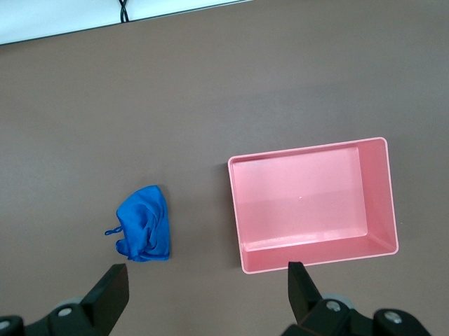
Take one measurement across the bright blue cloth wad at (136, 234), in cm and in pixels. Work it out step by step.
True size ≈ 16.4 cm
Edges: (135, 192), (138, 261)
Apparent size = √((138 - 135)² + (261 - 192)²) = 69 px
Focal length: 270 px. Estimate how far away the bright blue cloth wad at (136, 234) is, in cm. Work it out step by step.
Distance = focal length × true size / apparent size = 270 × 16.4 / 69 = 64.2 cm
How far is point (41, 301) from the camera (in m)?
0.663
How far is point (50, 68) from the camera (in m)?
0.638
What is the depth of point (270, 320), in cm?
66.2
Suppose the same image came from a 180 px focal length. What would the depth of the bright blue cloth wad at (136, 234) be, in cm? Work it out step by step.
Distance = focal length × true size / apparent size = 180 × 16.4 / 69 = 42.8 cm
